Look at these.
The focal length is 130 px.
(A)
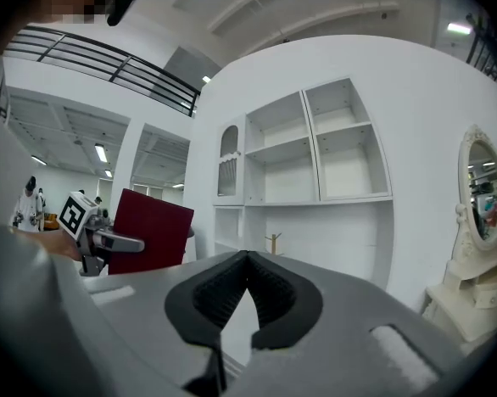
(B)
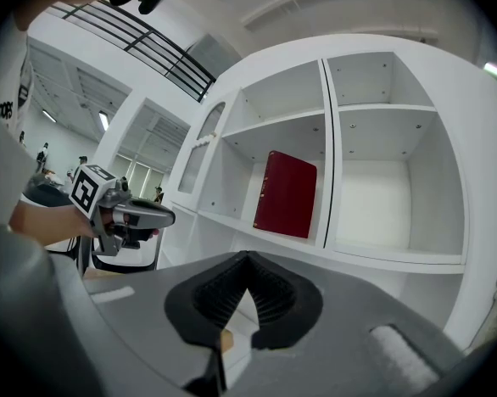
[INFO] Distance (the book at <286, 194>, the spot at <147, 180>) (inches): 273.6
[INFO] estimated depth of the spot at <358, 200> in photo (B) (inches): 13.7
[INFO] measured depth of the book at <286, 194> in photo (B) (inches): 13.7
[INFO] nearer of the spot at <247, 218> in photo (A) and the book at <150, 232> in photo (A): book at <150, 232> in photo (A)
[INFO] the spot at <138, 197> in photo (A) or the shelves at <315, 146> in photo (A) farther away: shelves at <315, 146> in photo (A)
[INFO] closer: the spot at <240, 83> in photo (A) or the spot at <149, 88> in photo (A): spot at <240, 83> in photo (A)
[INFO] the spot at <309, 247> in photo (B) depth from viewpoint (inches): 8.2
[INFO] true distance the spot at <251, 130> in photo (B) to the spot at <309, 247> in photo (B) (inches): 14.9
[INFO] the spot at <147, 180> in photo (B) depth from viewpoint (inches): 202.9
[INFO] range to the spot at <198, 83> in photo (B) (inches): 67.2
